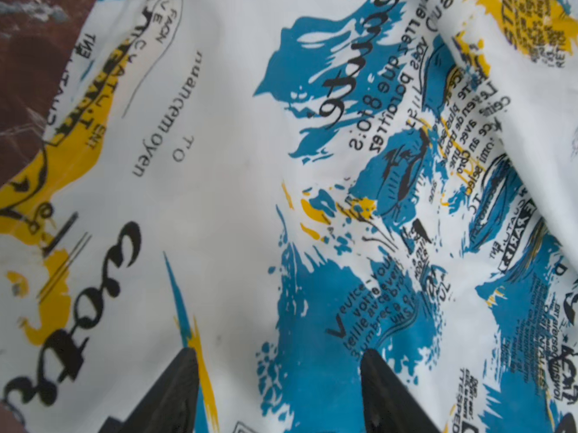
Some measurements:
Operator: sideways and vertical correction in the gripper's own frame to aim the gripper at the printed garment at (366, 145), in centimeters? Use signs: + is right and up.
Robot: +3.9, +5.0
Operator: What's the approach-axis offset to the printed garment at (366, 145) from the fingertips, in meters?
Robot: 0.066
